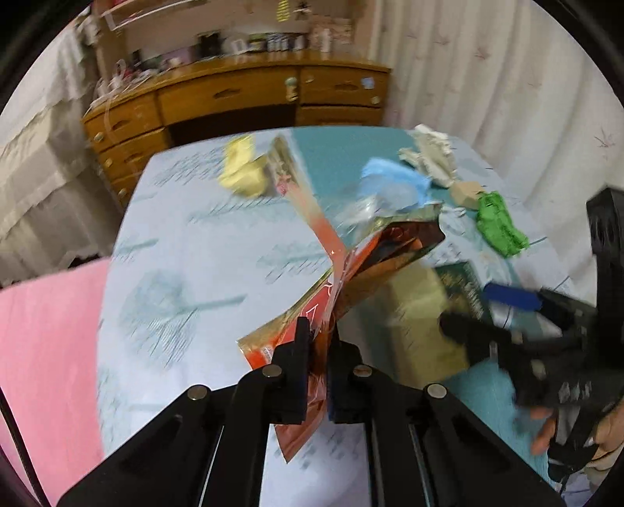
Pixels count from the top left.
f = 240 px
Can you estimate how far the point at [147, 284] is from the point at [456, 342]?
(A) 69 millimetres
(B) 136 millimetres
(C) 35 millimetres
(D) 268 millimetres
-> (D) 268 millimetres
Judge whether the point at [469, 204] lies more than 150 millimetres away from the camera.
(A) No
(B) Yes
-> (B) Yes
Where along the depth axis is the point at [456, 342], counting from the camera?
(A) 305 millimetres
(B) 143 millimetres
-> (B) 143 millimetres
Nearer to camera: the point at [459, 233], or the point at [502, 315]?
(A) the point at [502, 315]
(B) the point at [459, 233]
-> (A) the point at [502, 315]
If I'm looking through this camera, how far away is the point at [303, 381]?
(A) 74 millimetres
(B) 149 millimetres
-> (A) 74 millimetres
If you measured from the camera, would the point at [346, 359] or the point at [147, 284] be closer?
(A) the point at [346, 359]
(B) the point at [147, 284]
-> (A) the point at [346, 359]
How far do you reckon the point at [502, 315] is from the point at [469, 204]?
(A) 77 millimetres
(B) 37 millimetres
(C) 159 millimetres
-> (C) 159 millimetres
